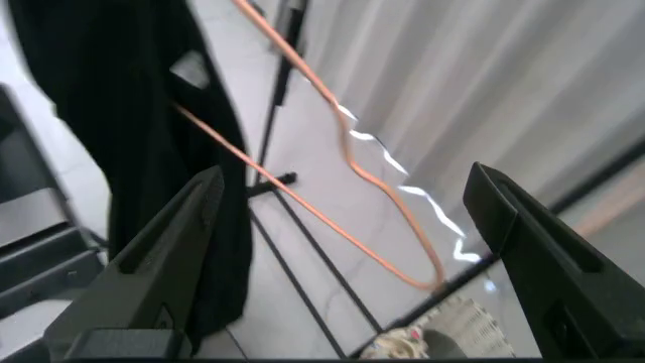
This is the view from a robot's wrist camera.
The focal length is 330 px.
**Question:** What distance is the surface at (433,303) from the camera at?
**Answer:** About 733 millimetres.

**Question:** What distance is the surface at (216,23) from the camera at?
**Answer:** About 2102 millimetres.

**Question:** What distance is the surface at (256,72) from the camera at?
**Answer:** About 1890 millimetres.

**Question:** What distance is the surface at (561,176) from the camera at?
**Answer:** About 1089 millimetres.

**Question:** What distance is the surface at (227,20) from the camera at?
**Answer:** About 2165 millimetres.

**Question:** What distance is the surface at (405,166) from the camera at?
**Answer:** About 1678 millimetres.

